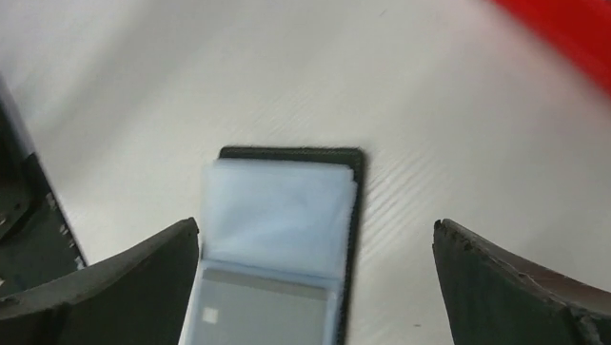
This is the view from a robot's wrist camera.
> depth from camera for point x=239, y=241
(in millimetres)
263
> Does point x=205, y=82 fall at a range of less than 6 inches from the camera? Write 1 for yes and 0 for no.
0
